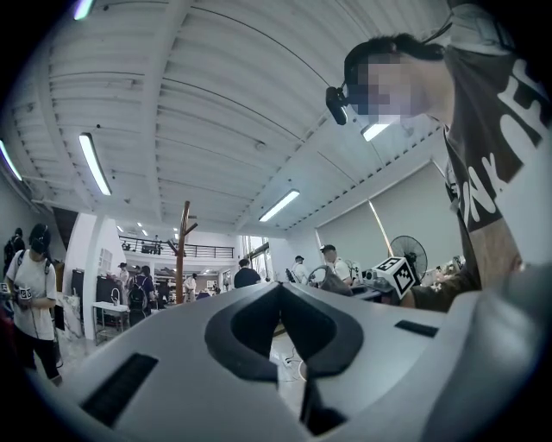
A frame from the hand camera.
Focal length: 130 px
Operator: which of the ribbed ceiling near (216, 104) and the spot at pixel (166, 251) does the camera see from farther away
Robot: the spot at pixel (166, 251)
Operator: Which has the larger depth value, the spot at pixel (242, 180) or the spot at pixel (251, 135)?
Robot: the spot at pixel (242, 180)
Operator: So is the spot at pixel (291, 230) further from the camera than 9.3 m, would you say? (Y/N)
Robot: N
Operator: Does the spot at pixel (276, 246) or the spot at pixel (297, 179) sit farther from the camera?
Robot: the spot at pixel (276, 246)
